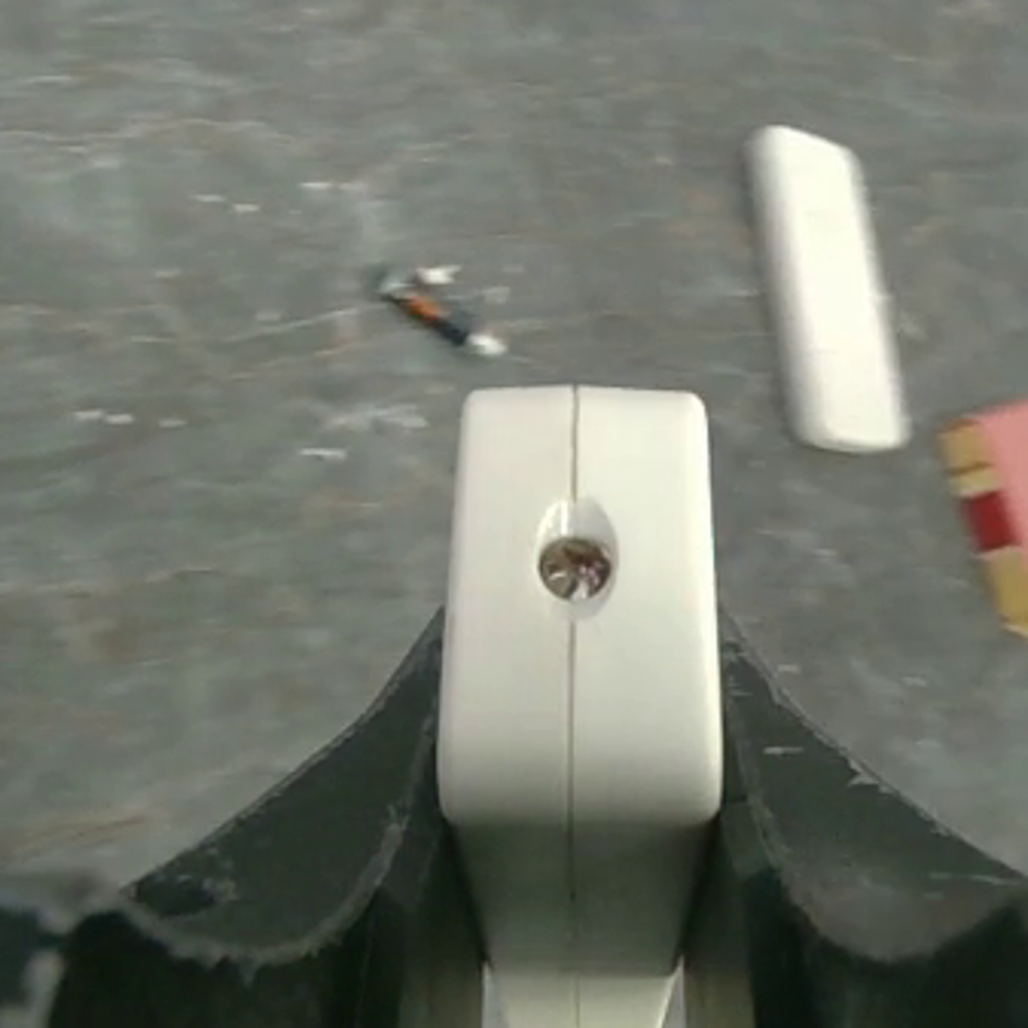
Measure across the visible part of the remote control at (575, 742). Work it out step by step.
Physical span ~ 2.0 cm
Endpoints: (440, 742), (721, 742)
Apparent span = 721 - 440 = 281 px
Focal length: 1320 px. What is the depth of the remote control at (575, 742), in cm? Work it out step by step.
Distance = focal length * physical span / apparent span = 1320 * 2.0 / 281 = 9.4 cm
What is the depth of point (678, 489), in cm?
10.0
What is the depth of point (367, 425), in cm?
38.3
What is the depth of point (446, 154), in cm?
43.2
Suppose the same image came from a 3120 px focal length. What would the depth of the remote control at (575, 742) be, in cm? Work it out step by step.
Distance = focal length * physical span / apparent span = 3120 * 2.0 / 281 = 22.2 cm
